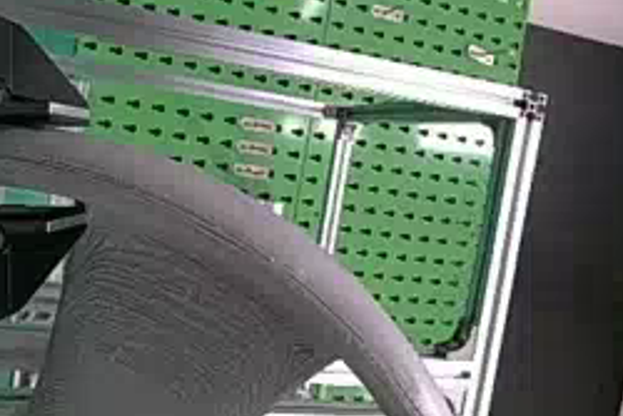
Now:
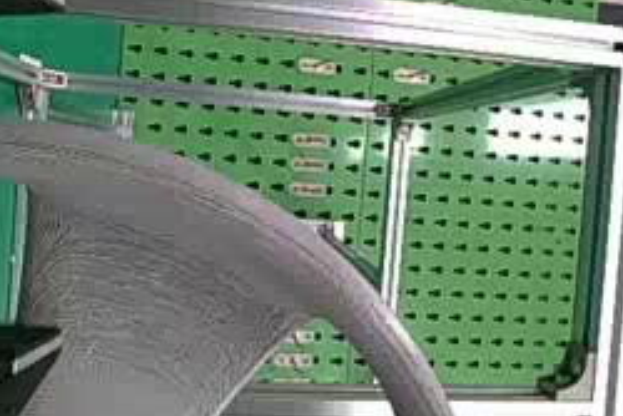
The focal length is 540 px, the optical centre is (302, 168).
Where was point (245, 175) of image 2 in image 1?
[193, 153]
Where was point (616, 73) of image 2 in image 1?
[513, 122]
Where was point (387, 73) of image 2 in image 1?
hidden
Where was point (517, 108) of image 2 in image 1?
hidden
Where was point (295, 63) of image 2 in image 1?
hidden
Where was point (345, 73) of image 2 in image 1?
hidden
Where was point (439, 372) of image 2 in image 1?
hidden
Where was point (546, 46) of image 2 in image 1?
[465, 97]
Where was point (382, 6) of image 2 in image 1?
[347, 57]
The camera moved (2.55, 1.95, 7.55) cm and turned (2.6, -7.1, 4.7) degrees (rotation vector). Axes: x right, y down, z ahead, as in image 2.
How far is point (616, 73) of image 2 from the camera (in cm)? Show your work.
Same point in image 1: (513, 122)
Lens distortion: small
Without the rotation = (513, 122) rotated by (-2.6, 7.1, -4.7) degrees = (590, 124)
Parallax in y = 124 - 73 = 51 px
Pixels from centre = 124 - 168 = -44 px
Depth = (focal length · move down - pixels from centre · move ahead) / parallax = (540 · 1.95 - (-44) · 7.55) / 51 = (1053 - (-332.2)) / 51 = 1385.2 / 51 = 27.2 cm
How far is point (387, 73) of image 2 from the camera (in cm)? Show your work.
Same point in image 1: hidden, so can't triangulate
Estimated depth ≈ 111.7 cm
